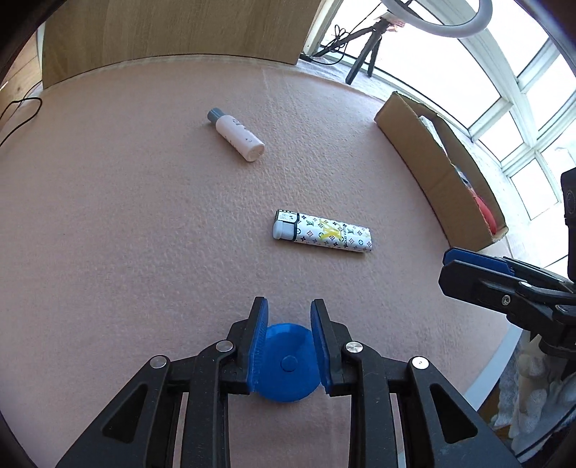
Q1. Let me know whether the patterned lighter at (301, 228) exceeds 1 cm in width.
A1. yes

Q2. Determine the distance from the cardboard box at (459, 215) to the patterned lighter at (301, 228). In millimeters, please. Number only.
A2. 218

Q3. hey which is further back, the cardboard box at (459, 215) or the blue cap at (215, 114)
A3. cardboard box

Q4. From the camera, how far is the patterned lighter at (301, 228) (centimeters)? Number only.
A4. 16.1

